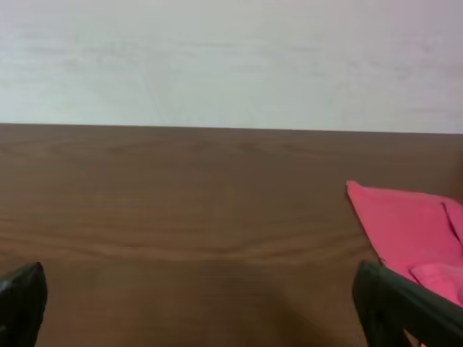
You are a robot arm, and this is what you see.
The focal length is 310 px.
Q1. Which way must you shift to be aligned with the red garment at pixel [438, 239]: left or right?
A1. Right.

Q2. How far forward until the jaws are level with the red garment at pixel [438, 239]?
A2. 8.4 in.

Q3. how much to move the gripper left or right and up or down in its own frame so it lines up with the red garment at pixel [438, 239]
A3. 10.5 in right, 5.5 in down.

